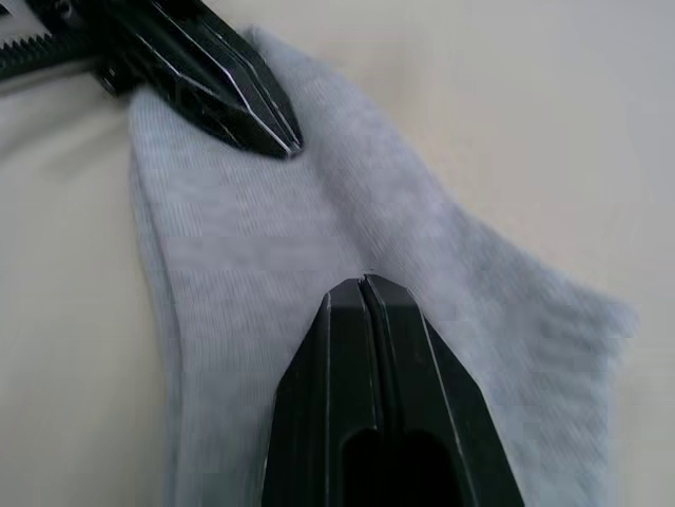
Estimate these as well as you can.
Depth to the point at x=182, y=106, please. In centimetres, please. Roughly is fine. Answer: 13 cm
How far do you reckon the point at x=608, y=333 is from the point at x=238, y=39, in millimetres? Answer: 133 mm
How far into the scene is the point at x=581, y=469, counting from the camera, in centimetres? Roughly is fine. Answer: 7 cm
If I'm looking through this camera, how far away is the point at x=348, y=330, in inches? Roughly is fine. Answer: 3 in
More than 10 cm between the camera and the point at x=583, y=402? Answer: no
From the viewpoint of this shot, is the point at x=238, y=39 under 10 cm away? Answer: no
